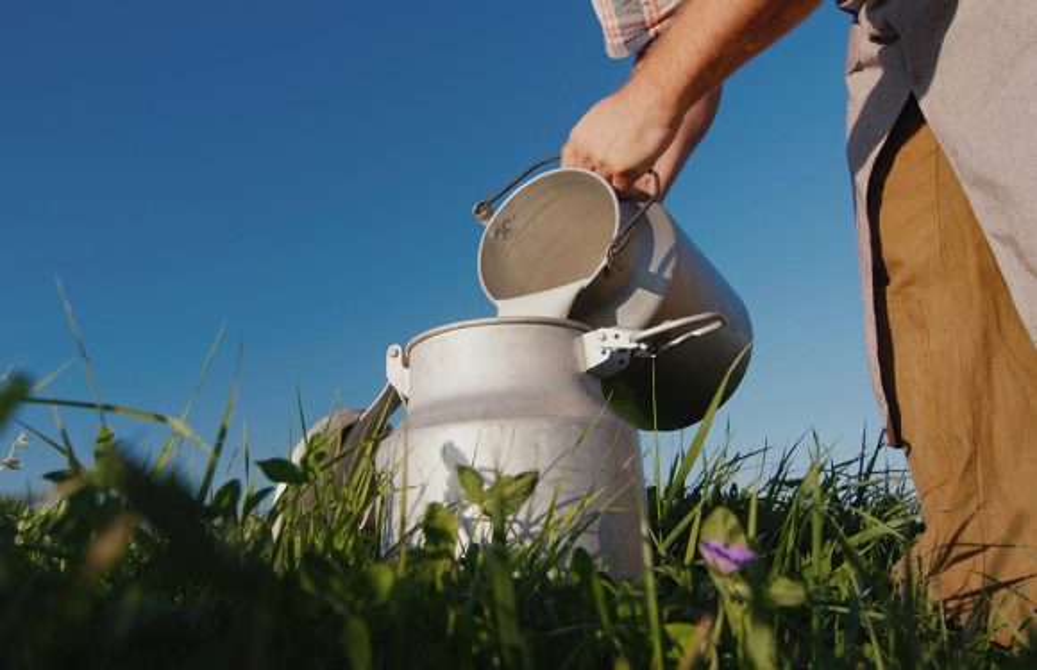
Query: Is the large milk can at (521, 426) small enough across to fit a 0.18m opening? Write 1 for yes and 0 for no.
Result: 0
Query: camera to the milk can rim at (497, 322) distance pls
Round it.
Result: 1.5m
Query: Need the milk can rim at (497, 322)'s length. Round it.
Result: 0.2m
